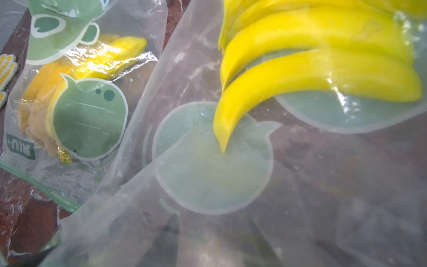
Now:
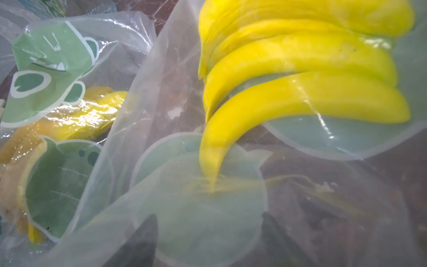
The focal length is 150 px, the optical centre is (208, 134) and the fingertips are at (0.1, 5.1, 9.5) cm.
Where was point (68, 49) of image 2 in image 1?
out of view
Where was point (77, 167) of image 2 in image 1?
[95, 102]
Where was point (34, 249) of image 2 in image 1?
[65, 167]
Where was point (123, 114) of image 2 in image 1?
[134, 56]
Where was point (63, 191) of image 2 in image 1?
[85, 122]
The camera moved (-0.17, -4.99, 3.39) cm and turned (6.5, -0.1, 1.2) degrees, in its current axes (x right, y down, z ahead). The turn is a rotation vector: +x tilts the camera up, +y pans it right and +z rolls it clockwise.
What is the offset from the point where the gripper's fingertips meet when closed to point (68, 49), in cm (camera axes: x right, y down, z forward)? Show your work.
Match in image 1: out of view, so can't triangulate
Depth by eye ≈ 19.3 cm
Right of the camera ≈ -18.1 cm
Down from the camera ≈ -10.3 cm
Offset = (right, down, depth) - fingertips = (-18.1, -10.3, 19.3) - (0.1, 5.1, 9.5) = (-18.2, -15.4, 9.8) cm
Between the fingers? no
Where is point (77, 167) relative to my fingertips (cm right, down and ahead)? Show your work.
Match in image 1: (95, 102)
Lens distortion: small, but non-square pixels can throw off triangulation
Depth by eye ≈ 17.4 cm
Right of the camera ≈ -15.2 cm
Down from the camera ≈ 3.6 cm
Offset = (right, down, depth) - fingertips = (-15.2, 3.6, 17.4) - (0.1, 5.1, 9.5) = (-15.3, -1.5, 7.9) cm
Between the fingers? no
